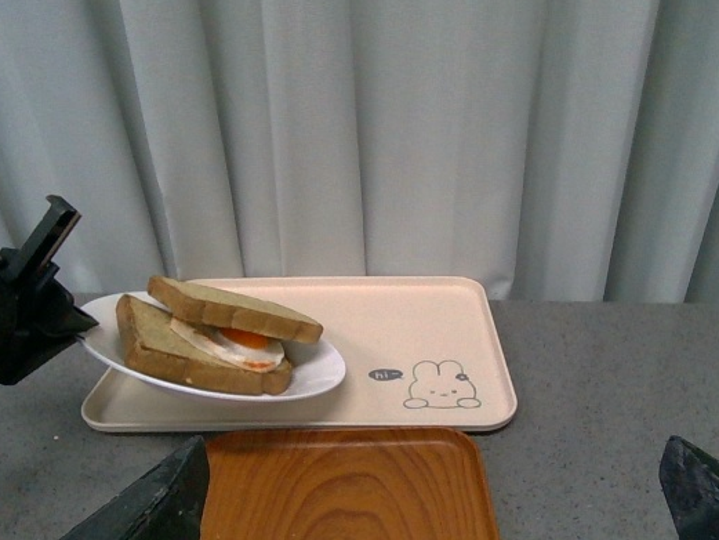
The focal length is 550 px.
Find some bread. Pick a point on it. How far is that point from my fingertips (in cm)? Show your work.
Where the fingertips would meet: pixel (422, 450), depth ≈ 10.0 cm
Bread: pixel (202, 305), depth ≈ 43.4 cm
Ahead = object depth - fingertip depth = 43.4 - 10.0 = 33.4 cm
Right of the fingertips ≈ -14.8 cm
Down from the fingertips ≈ -3.9 cm
Straight-line distance = √(ahead² + right² + down²) = √(33.4² + (-14.8)² + (-3.9)²) = 36.7 cm
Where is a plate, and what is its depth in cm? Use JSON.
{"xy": [318, 372], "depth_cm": 50.1}
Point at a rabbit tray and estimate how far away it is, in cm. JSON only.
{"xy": [416, 341], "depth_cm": 57.5}
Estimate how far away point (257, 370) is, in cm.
43.9
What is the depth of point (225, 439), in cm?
44.3
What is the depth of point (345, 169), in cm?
58.7
